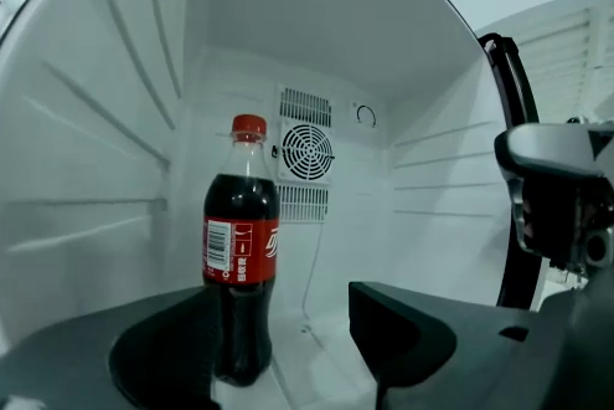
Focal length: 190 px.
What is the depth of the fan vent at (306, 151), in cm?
28.8
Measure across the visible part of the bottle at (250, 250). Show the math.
Real span ≈ 5.6 cm
Endpoints: (204, 249), (277, 251)
Apparent span = sqrt((277 - 204)^2 + (251 - 249)^2) = 73 px
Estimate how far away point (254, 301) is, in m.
0.13
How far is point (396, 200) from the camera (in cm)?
32.3
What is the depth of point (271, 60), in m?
0.26
